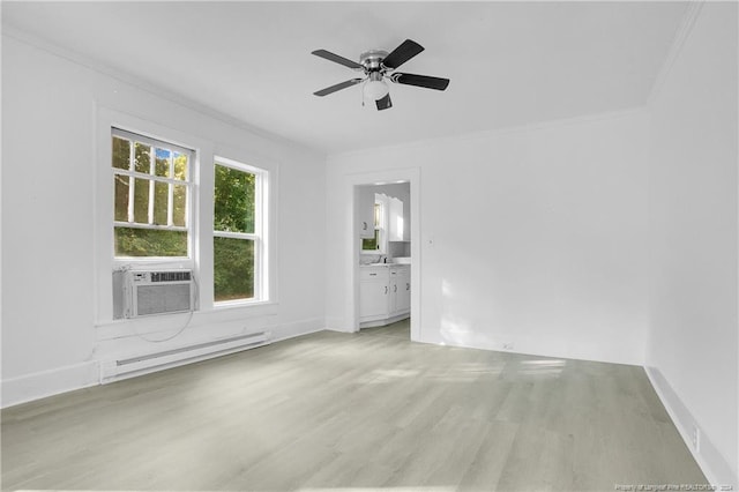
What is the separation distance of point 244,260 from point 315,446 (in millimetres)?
3094

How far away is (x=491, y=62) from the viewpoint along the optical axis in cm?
319

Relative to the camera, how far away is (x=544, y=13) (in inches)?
99.8

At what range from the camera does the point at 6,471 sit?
2020mm

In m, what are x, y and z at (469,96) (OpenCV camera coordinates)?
(0.96, -1.44, 3.87)

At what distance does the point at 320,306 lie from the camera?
6.02 m

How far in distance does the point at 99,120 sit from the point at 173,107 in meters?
0.76

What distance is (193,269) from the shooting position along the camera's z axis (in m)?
4.20

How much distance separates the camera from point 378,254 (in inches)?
296

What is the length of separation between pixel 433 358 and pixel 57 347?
3.41 metres

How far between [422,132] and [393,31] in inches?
91.2

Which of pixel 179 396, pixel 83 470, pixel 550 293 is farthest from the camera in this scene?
pixel 550 293

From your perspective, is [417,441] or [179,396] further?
[179,396]

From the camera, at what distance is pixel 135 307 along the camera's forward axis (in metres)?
3.55

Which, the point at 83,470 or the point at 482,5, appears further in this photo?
the point at 482,5

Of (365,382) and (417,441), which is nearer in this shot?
(417,441)

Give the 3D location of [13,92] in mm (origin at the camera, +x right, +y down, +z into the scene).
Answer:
(-2558, -1099, 2883)

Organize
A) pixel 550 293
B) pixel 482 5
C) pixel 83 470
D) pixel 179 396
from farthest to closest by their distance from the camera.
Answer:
1. pixel 550 293
2. pixel 179 396
3. pixel 482 5
4. pixel 83 470

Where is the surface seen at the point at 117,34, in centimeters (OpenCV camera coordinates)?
(-180, -151, 287)

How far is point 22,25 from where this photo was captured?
2.82 metres

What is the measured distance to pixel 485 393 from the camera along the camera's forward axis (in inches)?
130

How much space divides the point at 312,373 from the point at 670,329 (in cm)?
297

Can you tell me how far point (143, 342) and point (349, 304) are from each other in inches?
113
